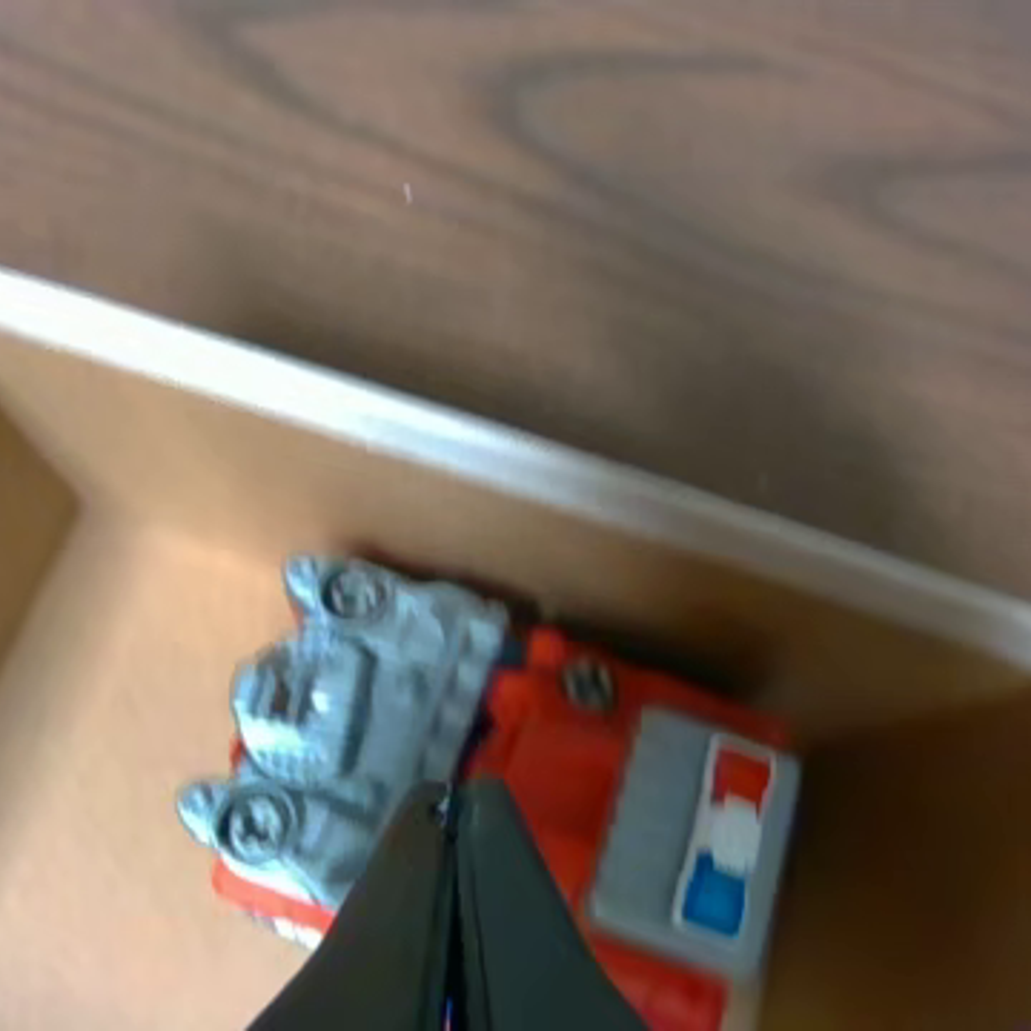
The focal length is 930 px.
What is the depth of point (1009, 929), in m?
0.122
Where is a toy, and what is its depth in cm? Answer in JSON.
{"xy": [416, 691], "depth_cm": 15.4}
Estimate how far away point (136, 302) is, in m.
0.244
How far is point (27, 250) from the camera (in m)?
0.248
